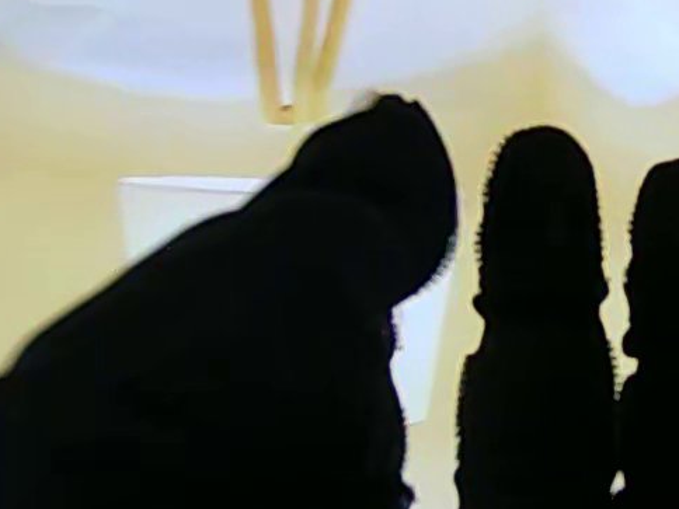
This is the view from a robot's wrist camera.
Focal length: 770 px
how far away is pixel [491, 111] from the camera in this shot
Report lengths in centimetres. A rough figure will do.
Roughly 55 centimetres.
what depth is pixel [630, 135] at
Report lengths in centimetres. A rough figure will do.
Roughly 50 centimetres.
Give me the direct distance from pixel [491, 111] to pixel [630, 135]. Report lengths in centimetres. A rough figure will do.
Roughly 10 centimetres.
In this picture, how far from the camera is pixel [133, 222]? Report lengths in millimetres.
Roughly 623 millimetres.
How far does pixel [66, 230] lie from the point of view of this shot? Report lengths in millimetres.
Roughly 635 millimetres.
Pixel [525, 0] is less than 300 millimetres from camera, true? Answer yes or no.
No.
